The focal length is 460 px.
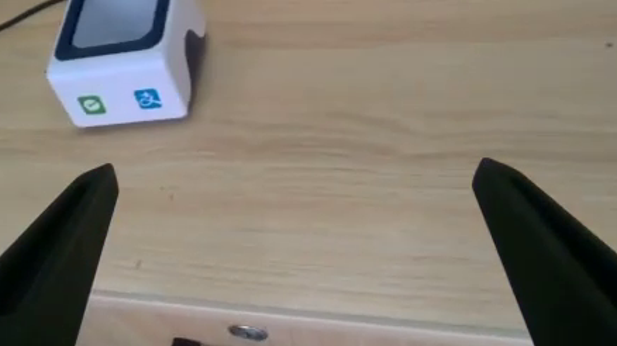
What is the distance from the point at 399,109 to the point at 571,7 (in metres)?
0.20

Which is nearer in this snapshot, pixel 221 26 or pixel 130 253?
pixel 130 253

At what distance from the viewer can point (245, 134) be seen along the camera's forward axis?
348mm

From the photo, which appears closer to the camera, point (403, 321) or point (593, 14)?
point (403, 321)

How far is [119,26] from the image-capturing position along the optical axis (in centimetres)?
33.5

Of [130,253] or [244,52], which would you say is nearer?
[130,253]

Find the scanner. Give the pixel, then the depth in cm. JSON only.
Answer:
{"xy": [127, 63], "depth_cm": 31.5}

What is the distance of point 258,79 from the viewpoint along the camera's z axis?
15.22 inches

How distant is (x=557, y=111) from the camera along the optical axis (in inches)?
13.76

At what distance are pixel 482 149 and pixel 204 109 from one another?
0.687 feet

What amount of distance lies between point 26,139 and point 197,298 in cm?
21.5

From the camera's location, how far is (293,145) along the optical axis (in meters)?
0.34

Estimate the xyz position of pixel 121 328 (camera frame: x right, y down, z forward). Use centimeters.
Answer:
(-14.1, 11.8, 32.9)

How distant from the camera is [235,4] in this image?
1.506 feet

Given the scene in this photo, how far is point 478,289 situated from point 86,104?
0.978 ft

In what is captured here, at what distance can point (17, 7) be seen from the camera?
1.634 ft

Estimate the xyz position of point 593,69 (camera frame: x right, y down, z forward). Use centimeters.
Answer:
(21.7, -7.9, 37.6)

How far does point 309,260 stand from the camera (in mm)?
281
